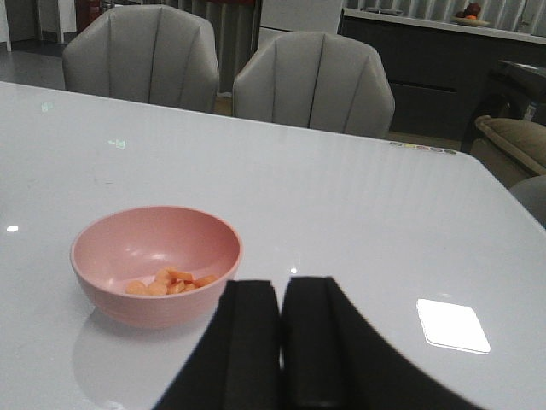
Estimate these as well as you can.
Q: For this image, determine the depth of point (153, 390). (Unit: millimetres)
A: 290 millimetres
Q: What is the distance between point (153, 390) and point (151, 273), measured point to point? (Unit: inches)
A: 4.8 inches
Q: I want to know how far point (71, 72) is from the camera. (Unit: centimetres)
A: 122.2 centimetres
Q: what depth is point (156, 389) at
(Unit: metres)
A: 0.292 metres
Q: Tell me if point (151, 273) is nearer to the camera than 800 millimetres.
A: yes
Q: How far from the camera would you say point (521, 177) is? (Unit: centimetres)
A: 119.4 centimetres
